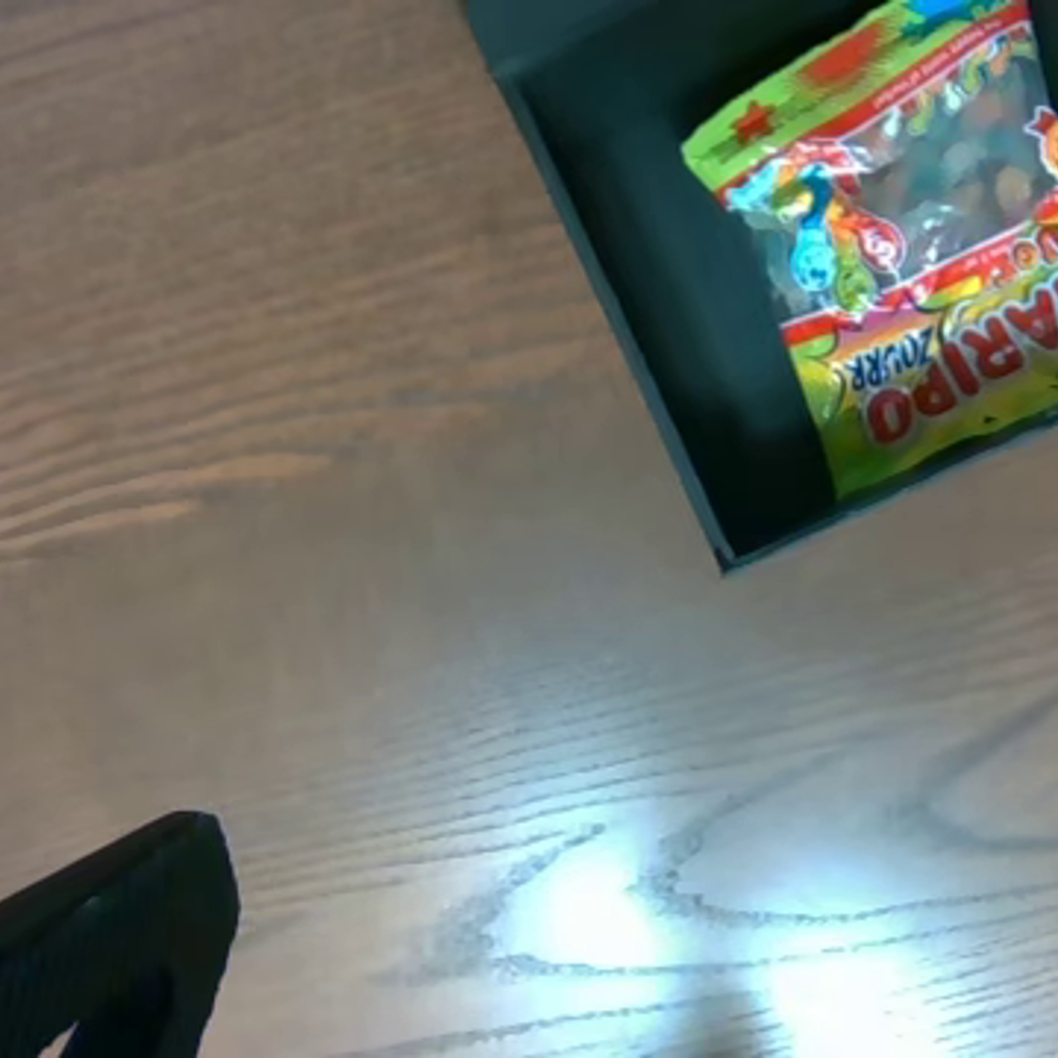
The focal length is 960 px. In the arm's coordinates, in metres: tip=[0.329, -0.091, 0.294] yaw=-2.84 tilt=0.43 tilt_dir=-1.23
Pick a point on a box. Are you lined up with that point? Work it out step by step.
Box: pixel (618, 72)
Spot straight below the gripper: (671, 591)
Error right in the picture ≈ -0.020 m
Error up in the picture ≈ 0.189 m
Picture right, in the arm's axes = (cos(yaw), sin(yaw)) = (cos(-2.84), sin(-2.84)) = (-0.955, -0.297)
Picture up, in the arm's axes = (-sin(yaw), cos(yaw)) = (0.297, -0.955)
Move = error right * picture right + error up * picture up = -0.020 * (-0.955, -0.297) + 0.189 * (0.297, -0.955) = (0.075, -0.175) m
Goal = tip + move = (0.329, -0.091) + (0.075, -0.175) = (0.404, -0.266) m
Length of the move = sqrt(0.075^2 + (-0.175)^2) = 0.190 m
Lined up (within 0.02 m)? 0.190 >= 0.02, so no
